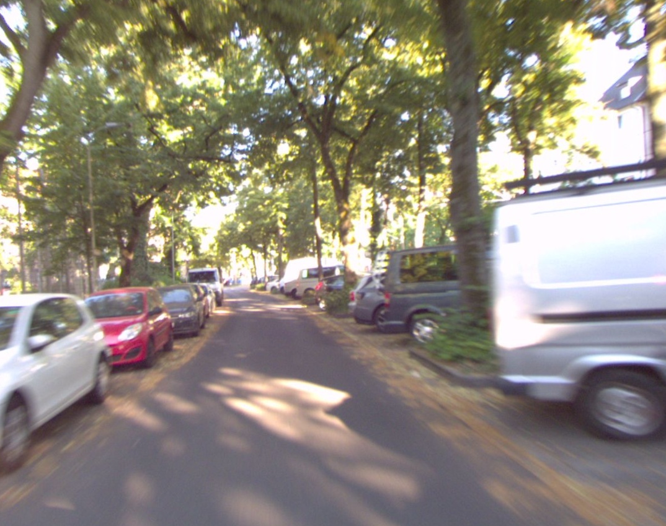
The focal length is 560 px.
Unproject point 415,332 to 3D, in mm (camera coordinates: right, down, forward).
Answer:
(1493, 1325, 10912)

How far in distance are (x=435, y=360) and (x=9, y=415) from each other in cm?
603

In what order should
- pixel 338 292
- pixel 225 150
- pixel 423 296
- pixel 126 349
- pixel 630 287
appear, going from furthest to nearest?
1. pixel 225 150
2. pixel 338 292
3. pixel 423 296
4. pixel 126 349
5. pixel 630 287

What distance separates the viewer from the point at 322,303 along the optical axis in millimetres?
23095

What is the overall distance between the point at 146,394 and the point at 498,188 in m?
42.6

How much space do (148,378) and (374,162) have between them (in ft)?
76.2

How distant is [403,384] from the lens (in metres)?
8.37

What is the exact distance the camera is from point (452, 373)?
26.7 feet

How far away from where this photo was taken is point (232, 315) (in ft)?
77.5

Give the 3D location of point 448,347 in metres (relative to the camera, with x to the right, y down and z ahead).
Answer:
(1.63, 1.25, 8.49)

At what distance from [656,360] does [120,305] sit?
28.7 feet

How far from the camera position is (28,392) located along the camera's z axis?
4880mm

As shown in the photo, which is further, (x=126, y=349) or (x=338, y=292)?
(x=338, y=292)

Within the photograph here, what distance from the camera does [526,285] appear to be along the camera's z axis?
4971 mm

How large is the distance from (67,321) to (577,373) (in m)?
5.65

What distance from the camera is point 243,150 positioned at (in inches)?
1117

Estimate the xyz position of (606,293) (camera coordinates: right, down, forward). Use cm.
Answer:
(214, 25, 477)

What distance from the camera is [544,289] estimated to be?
4.95 m

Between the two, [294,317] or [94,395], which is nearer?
[94,395]

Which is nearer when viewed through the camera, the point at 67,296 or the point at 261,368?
the point at 261,368

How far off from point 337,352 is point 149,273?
28601 millimetres

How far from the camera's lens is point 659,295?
4.66 metres

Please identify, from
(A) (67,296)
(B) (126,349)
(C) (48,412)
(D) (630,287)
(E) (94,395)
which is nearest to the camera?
(D) (630,287)
